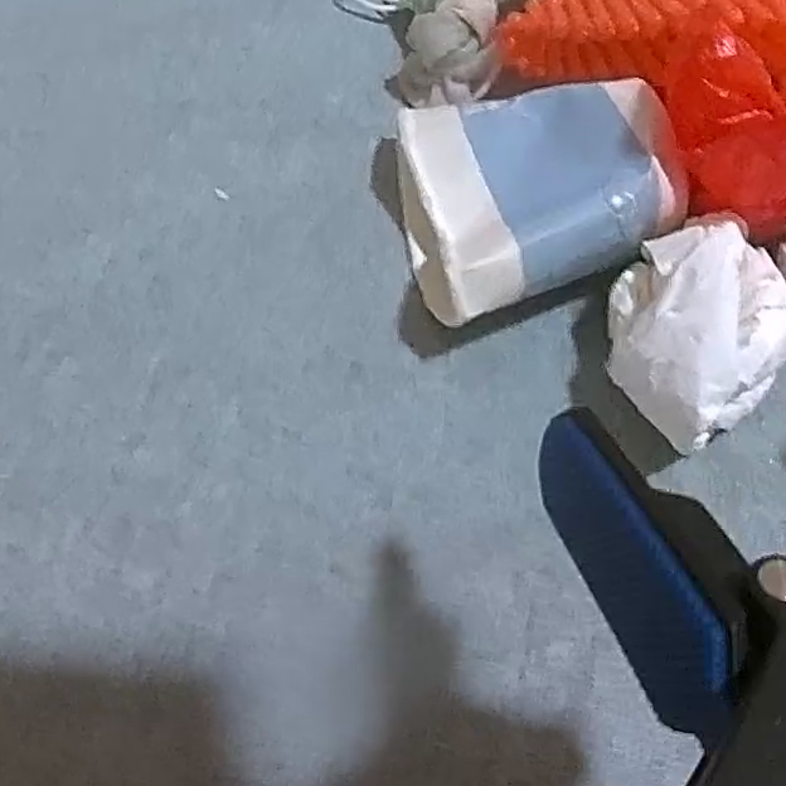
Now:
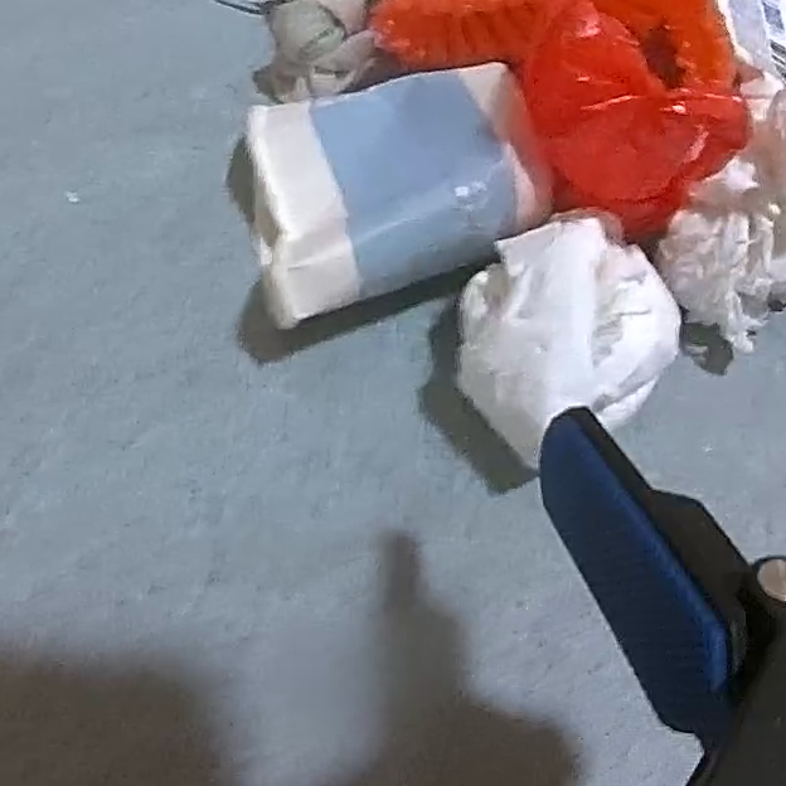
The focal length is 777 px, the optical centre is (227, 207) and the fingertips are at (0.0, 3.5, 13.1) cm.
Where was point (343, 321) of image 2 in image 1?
[500, 319]
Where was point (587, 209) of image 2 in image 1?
[722, 213]
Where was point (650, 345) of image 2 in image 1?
[779, 339]
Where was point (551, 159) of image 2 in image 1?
[689, 168]
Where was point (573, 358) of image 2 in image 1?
[721, 348]
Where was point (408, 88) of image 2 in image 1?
[556, 99]
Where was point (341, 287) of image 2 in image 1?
[507, 287]
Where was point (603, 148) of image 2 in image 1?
[738, 157]
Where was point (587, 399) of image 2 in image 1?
[727, 387]
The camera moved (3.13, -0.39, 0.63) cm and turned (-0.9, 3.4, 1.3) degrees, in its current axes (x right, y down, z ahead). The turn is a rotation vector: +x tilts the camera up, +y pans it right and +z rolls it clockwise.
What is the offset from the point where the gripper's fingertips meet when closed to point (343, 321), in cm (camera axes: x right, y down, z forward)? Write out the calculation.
Match in image 1: (500, 319)
Lens distortion: too large to triangulate
Estimated depth ≈ 19.9 cm
Right of the camera = (x − centre x) × depth ÷ focal length = (343 − 227) × 19.9 ÷ 777 = 3.0 cm
Down from the camera = (y − centre y) × depth ÷ focal length = (321 − 207) × 19.9 ÷ 777 = 2.9 cm
Offset = (right, down, depth) − fingertips = (3.0, 2.9, 19.9) − (0.0, 3.5, 13.1) = (3.0, -0.6, 6.8) cm
Would closing now pinch that exact spot? no
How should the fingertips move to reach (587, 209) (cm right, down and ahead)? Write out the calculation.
Match in image 1: (722, 213)
Lens distortion: too large to triangulate
Estimated depth ≈ 17.0 cm
Right of the camera ≈ 8.5 cm
Down from the camera ≈ 0.1 cm
Offset = (right, down, depth) − fingertips = (8.5, 0.1, 17.0) − (0.0, 3.5, 13.1) = (8.5, -3.4, 3.9) cm
Would closing now pinch that exact spot? no
